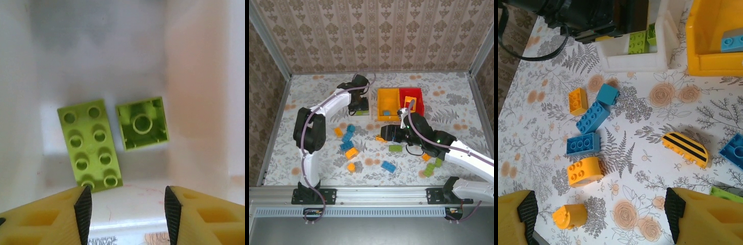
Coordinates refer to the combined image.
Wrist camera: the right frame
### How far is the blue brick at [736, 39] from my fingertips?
257 mm

